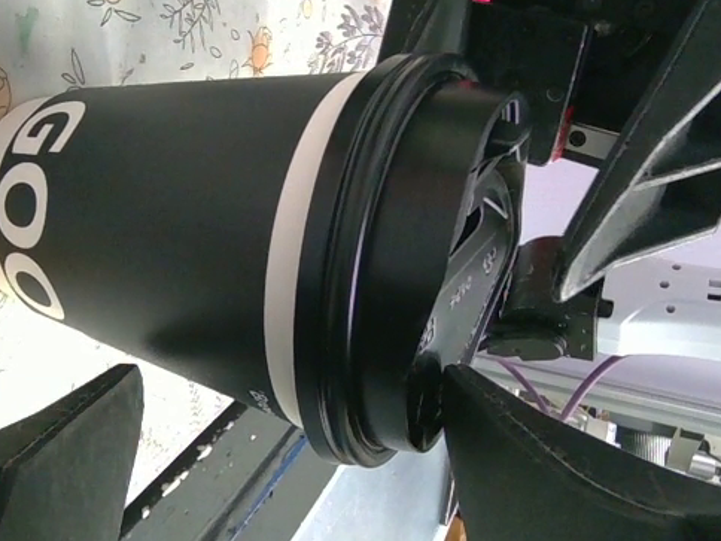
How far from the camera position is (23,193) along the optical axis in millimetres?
140

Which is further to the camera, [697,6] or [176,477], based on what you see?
[176,477]

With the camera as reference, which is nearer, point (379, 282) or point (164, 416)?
point (379, 282)

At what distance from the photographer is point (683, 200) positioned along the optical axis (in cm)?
20.3

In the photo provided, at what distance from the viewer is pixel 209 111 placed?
0.130m

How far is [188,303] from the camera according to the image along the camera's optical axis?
4.71 inches

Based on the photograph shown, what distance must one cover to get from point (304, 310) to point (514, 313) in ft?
1.260

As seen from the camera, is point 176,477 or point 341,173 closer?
point 341,173

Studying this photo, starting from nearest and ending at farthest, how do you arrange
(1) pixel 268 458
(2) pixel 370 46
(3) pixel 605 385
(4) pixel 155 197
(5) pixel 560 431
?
(5) pixel 560 431 < (4) pixel 155 197 < (1) pixel 268 458 < (2) pixel 370 46 < (3) pixel 605 385

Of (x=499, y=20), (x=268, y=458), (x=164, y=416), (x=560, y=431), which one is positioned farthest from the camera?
(x=268, y=458)

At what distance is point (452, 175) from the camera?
10.7 centimetres

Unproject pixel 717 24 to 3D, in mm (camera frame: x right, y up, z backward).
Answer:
(85, 59, -162)

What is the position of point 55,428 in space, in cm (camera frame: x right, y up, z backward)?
(-4.8, -2.5, -9.5)

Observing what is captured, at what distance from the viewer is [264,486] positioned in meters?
0.342

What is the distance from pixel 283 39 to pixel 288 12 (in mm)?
12

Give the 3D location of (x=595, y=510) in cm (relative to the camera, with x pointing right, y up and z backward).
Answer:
(2.6, -2.7, -7.3)

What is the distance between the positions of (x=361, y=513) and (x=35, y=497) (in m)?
0.473

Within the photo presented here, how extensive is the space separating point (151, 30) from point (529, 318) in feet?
1.127

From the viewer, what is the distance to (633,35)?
20.7cm

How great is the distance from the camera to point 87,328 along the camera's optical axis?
14.5cm

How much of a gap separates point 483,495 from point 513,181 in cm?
7.1

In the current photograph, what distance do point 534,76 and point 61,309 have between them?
0.533ft

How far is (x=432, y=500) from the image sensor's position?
80.7cm
